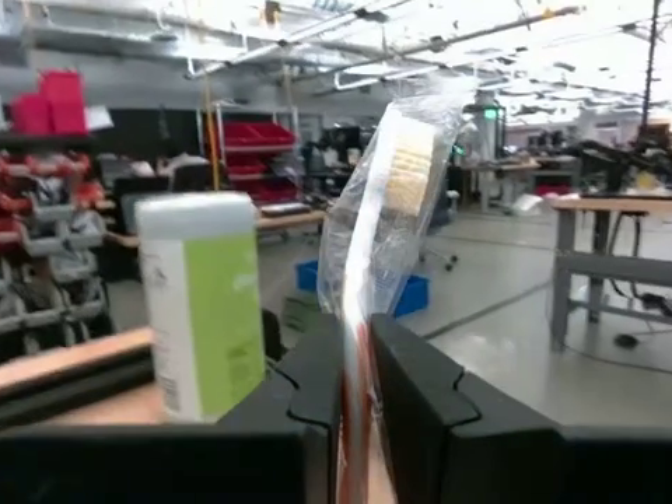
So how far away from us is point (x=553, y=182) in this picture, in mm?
5532 millimeters
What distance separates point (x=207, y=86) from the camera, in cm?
494.9 centimeters
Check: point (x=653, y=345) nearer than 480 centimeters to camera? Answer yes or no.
Yes
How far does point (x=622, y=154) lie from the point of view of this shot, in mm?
2464 millimeters
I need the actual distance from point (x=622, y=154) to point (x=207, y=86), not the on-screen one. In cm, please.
406.5 centimeters
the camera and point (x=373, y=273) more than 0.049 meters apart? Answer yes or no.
Yes
